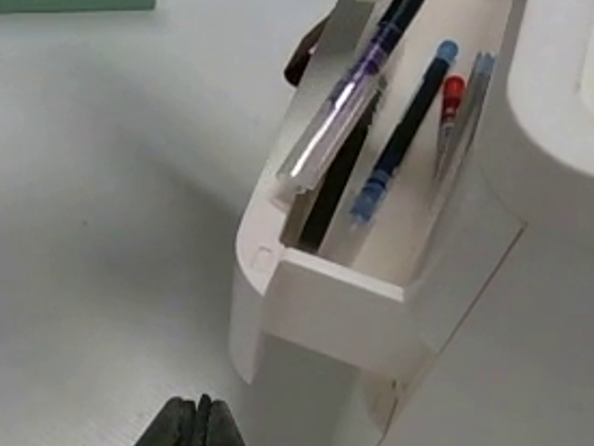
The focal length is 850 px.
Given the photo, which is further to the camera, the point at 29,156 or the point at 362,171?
the point at 29,156

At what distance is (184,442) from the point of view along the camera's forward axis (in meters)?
0.12

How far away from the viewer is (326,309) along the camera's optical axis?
292mm

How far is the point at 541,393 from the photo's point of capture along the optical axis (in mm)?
250

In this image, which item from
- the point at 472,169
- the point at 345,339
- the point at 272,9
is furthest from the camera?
the point at 272,9

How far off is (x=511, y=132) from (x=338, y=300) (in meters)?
0.11

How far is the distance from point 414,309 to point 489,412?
1.74 inches

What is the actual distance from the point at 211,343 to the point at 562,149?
0.27m

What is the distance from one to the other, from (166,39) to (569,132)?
378mm

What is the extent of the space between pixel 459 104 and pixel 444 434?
155 millimetres

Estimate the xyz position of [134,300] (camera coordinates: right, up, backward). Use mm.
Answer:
(-83, -40, -426)

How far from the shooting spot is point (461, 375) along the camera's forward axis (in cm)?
26.1

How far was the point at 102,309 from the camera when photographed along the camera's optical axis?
0.42m

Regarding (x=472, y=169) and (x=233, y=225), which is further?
(x=233, y=225)

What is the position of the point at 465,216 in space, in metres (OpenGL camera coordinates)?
(0.042, 0.001, -0.218)

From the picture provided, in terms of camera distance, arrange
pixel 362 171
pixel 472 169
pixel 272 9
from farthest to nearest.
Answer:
pixel 272 9
pixel 362 171
pixel 472 169

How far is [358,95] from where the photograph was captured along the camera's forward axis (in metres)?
0.31

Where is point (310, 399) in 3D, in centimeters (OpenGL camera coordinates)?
(0.7, -8.6, -40.7)

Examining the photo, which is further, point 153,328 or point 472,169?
point 153,328

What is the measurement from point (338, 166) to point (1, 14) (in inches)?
10.77

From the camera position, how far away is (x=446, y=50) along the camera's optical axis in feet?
1.35

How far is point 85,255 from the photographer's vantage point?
0.44 meters

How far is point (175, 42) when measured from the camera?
1.715ft
